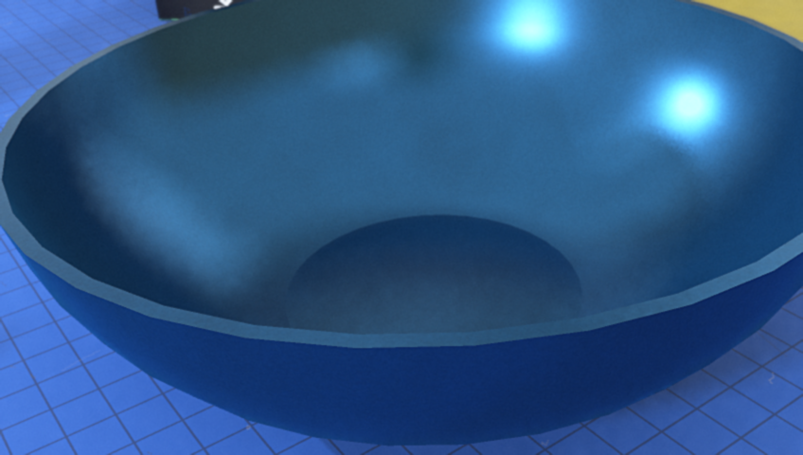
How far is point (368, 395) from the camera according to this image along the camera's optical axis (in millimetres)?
131

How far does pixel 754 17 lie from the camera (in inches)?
109.79

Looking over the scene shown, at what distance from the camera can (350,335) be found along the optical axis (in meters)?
0.126

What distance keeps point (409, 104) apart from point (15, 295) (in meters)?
0.126

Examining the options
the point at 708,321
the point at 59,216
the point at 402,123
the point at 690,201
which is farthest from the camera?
the point at 402,123

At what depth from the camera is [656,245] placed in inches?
8.98

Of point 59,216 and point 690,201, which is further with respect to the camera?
point 690,201

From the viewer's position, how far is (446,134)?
27.8 cm

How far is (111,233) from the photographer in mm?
214

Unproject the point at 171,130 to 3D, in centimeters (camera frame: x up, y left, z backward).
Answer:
(2.7, 6.3, -24.9)

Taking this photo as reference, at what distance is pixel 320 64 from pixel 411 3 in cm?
3.4

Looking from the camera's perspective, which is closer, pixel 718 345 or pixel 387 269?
pixel 718 345

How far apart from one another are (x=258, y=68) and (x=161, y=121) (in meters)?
0.037

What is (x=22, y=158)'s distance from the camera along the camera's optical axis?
19.3cm

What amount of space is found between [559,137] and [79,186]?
0.135 metres

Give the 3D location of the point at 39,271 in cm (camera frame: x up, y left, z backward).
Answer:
(-0.7, 6.0, -15.0)

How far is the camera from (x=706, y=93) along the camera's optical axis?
239mm
